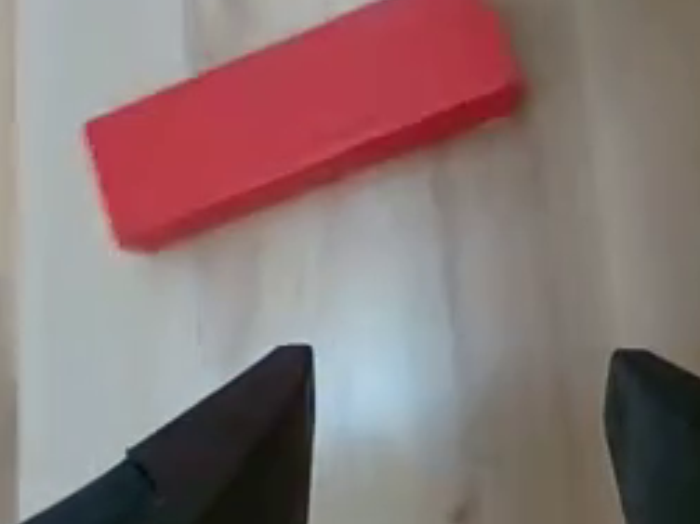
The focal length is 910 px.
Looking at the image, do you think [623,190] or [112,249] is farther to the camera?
[112,249]

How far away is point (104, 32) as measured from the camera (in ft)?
0.696

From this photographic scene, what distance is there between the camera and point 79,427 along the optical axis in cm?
20.0

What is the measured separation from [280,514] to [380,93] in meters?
0.115

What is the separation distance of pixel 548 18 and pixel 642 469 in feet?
0.399

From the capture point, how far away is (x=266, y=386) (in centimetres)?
9.3

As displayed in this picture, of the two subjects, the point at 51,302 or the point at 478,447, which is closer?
the point at 478,447

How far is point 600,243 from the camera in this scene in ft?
0.596

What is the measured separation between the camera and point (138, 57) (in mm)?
209

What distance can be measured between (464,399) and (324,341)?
3.2 cm

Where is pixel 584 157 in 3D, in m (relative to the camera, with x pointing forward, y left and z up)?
(0.184, -0.048, 0.022)

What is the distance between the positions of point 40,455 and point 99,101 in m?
0.080

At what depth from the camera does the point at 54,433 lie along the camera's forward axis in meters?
0.201

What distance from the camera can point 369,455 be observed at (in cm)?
18.6

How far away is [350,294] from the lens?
191 millimetres

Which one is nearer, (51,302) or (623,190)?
(623,190)

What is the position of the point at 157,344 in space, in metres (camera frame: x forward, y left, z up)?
(0.199, 0.042, -0.018)

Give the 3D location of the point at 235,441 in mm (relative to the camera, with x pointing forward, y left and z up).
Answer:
(79, 10, -15)

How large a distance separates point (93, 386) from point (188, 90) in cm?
6.8

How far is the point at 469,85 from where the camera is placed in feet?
0.590

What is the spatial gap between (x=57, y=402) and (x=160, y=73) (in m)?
0.077
